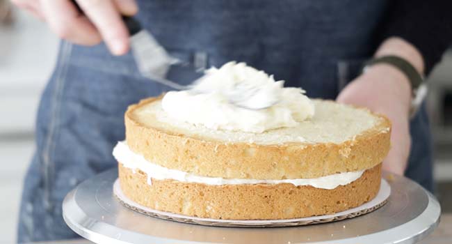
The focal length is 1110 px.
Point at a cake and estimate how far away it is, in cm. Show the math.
Position in the image: (251, 155)
Opposite edges: (113, 150), (384, 155)
Size in pixels = sqrt((384 - 113)^2 + (155 - 150)^2) = 271 px
Actual size ≈ 20.6 cm
Distance = focal length * actual size / size in pixels = 1110 * 20.6 / 271 = 84.4 cm
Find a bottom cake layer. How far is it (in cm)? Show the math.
Position in the image: (247, 196)
Opposite edges: (122, 190), (373, 196)
Size in pixels = sqrt((373 - 122)^2 + (196 - 190)^2) = 251 px
Actual size ≈ 18.9 cm
Distance = focal length * actual size / size in pixels = 1110 * 18.9 / 251 = 83.6 cm
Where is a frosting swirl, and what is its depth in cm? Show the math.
Position in the image: (238, 100)
Opposite edges: (163, 99), (312, 103)
Size in pixels = sqrt((312 - 163)^2 + (103 - 99)^2) = 149 px
Actual size ≈ 11.8 cm
Distance = focal length * actual size / size in pixels = 1110 * 11.8 / 149 = 87.9 cm
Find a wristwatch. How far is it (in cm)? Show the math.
Position in the image: (409, 74)
Opposite edges: (383, 56), (424, 98)
Size in pixels = sqrt((424 - 383)^2 + (98 - 56)^2) = 59 px
Actual size ≈ 6.1 cm
Distance = focal length * actual size / size in pixels = 1110 * 6.1 / 59 = 114.8 cm
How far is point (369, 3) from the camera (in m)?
1.217
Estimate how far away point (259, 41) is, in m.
1.193
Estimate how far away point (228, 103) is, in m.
0.870
